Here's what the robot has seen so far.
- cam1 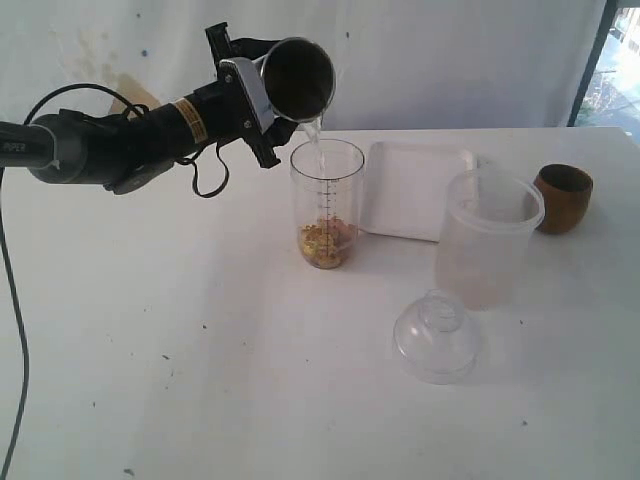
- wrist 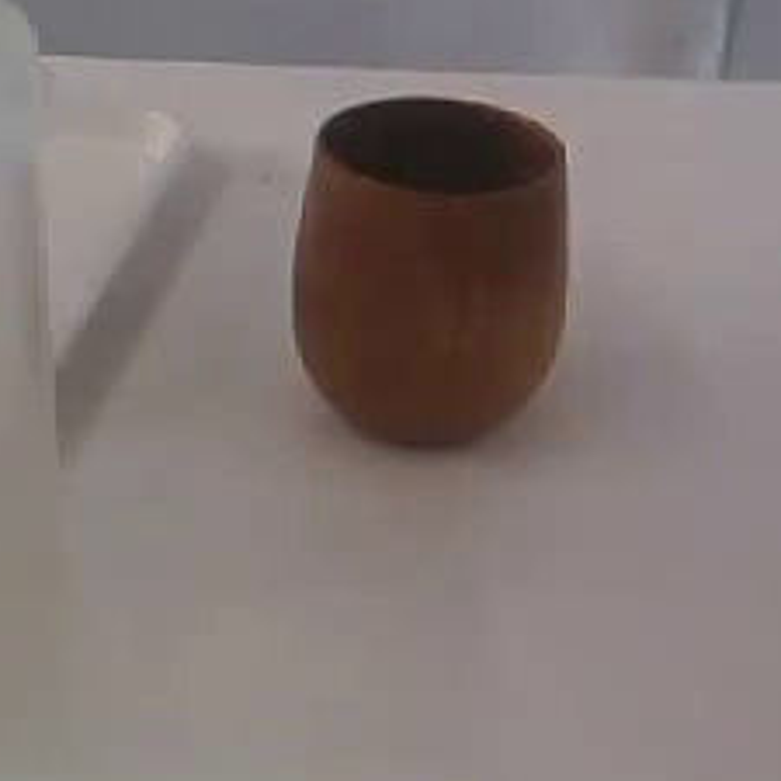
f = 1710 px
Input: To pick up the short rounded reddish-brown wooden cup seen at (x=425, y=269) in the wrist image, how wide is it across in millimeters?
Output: 71 mm
